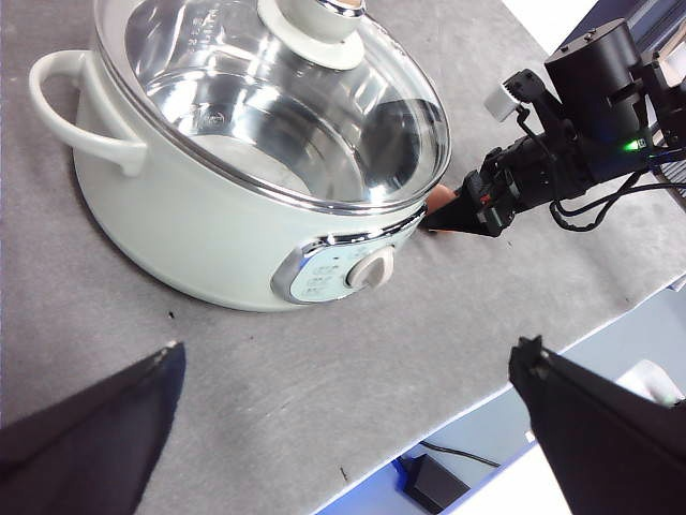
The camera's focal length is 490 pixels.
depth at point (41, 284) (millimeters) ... 307
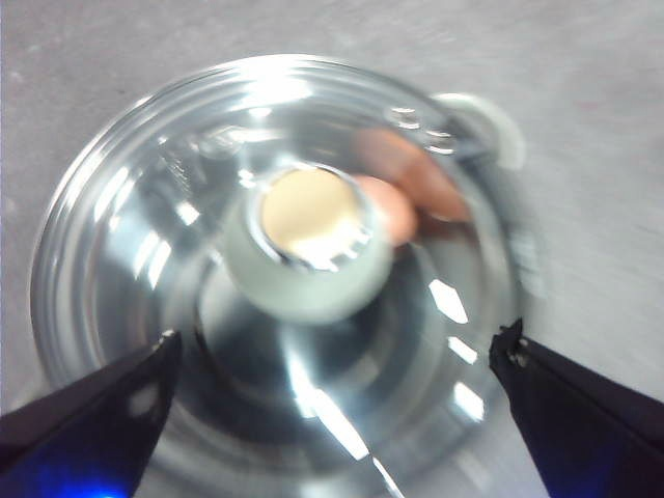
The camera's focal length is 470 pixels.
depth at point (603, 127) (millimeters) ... 457
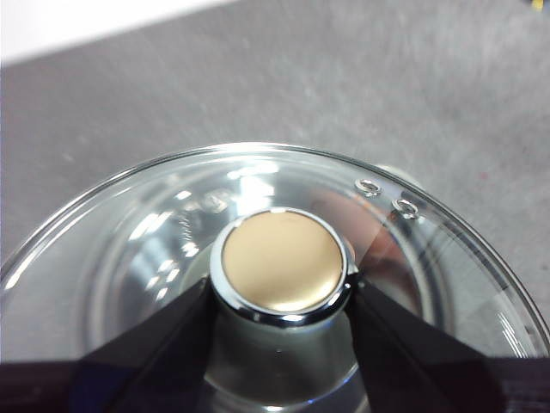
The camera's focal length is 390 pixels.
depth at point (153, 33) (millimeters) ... 644
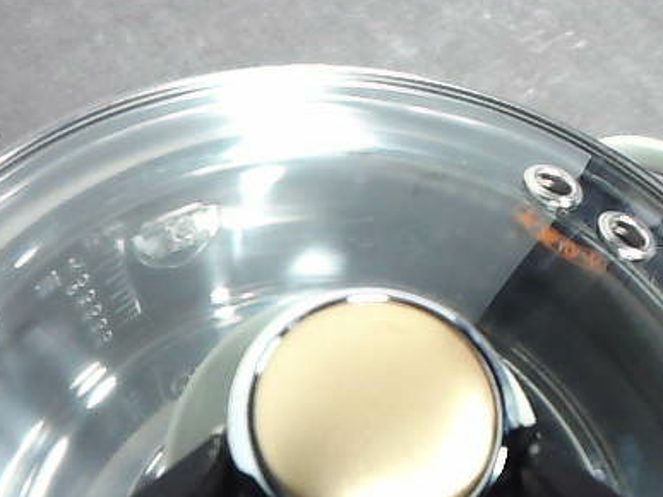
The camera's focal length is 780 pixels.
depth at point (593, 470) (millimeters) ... 240
